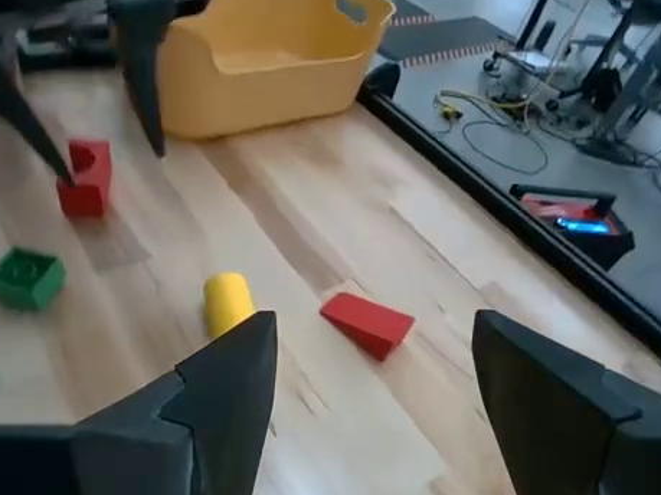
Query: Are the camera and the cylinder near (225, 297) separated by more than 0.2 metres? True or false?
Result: True
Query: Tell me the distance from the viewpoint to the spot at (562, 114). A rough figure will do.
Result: Approx. 2.94 metres
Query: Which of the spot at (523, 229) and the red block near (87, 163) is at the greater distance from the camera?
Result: The spot at (523, 229)
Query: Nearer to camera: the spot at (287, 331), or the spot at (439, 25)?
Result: The spot at (287, 331)
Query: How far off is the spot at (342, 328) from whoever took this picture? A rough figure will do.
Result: Approx. 0.34 metres
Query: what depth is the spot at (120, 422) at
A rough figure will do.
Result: Approx. 0.06 metres
